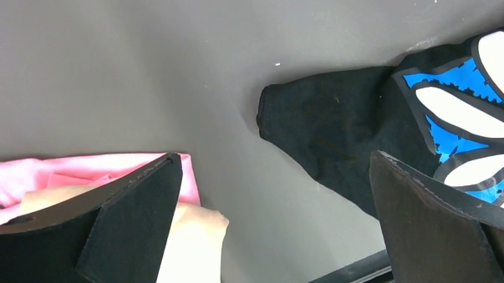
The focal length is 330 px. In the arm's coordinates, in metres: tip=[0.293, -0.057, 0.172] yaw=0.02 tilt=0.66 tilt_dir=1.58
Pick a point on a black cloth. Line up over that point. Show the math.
Black cloth: at (328, 119)
Going straight down, the gripper lands at: (274, 109)
Gap right in the image ≈ 0.044 m
Gap up in the image ≈ -0.008 m
Image right, in the arm's axes = (cos(yaw), sin(yaw)) = (cos(0.02), sin(0.02)) = (1.000, 0.020)
Image up, in the arm's axes = (-sin(yaw), cos(yaw)) = (-0.020, 1.000)
Move = gap right × image right + gap up × image up = 0.044 × (1.000, 0.020) + (-0.008) × (-0.020, 1.000) = (0.044, -0.007) m
Goal = tip + move = (0.293, -0.057) + (0.044, -0.007) = (0.337, -0.064) m
Length of the move = √(0.044² + (-0.007)²) = 0.045 m
Lined up before moving (within 0.02 m)? 0.045 ≥ 0.02, so no
